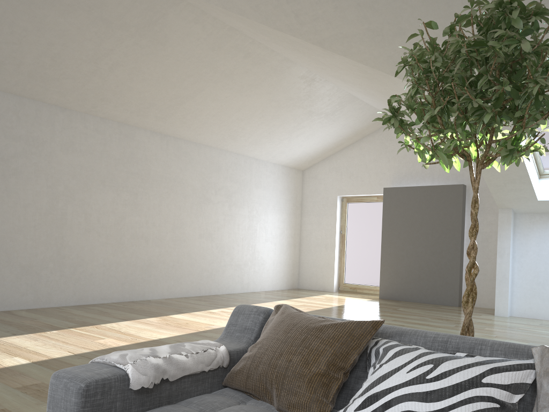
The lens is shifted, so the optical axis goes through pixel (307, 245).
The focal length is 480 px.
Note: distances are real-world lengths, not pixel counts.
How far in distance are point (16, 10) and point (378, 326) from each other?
532 centimetres

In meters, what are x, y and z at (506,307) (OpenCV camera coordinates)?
(3.15, 0.98, 7.53)

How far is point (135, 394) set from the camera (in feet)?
5.08

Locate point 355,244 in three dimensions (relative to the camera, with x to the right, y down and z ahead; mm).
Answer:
(1060, -14, 10564)

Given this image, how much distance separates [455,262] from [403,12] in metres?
5.23

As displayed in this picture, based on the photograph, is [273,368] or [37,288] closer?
[273,368]

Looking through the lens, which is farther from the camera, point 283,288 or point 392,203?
point 283,288

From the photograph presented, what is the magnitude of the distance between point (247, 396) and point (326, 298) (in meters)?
7.59

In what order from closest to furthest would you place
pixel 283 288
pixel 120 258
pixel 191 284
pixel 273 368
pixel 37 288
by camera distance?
pixel 273 368 → pixel 37 288 → pixel 120 258 → pixel 191 284 → pixel 283 288

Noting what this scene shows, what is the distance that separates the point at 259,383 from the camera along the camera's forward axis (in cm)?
169

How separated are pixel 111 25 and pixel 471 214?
16.7 feet

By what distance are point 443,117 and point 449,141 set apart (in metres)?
0.10

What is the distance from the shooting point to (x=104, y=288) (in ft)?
23.6

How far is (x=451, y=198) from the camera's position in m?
8.80

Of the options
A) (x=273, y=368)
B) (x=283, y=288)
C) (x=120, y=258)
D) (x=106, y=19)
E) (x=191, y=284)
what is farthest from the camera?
(x=283, y=288)

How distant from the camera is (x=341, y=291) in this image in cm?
1073

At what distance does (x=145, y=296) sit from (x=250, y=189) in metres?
3.15

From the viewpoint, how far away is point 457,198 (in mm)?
8741

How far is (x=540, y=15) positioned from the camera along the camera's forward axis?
166cm

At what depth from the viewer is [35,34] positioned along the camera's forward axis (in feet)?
17.3

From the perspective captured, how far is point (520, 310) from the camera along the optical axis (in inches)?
298

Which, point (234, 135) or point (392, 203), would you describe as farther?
point (392, 203)

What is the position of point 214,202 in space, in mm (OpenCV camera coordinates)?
(-1744, -808, 8952)
